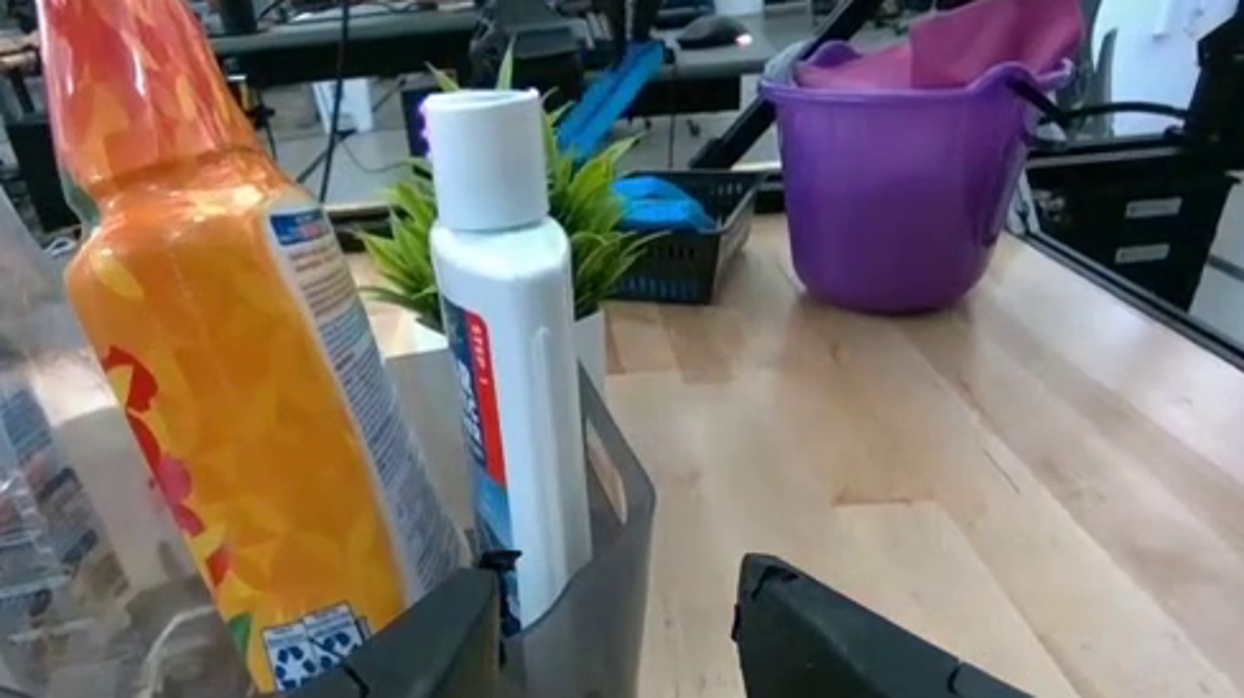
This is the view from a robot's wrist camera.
Would rotating the camera to the left push the magenta cloth at x=1018, y=26 further from the centre of view? -> yes
If the photo were rotated 180 degrees, would the small white bottle at x=498, y=235 be to the left or right of the orange spray bottle at x=210, y=281? -> left
Which direction, right or left as seen in the image, should the small white bottle at x=498, y=235 be nudged to get it closer to the orange spray bottle at x=210, y=281? -> left
